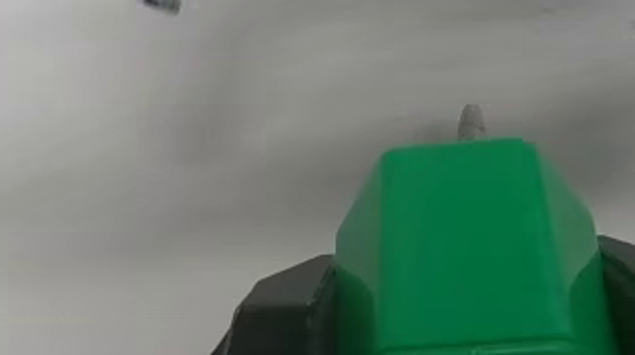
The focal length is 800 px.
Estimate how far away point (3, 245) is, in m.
0.12
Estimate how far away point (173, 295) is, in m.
0.11
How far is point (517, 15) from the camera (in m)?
0.15
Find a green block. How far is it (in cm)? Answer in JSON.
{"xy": [467, 249], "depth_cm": 8.0}
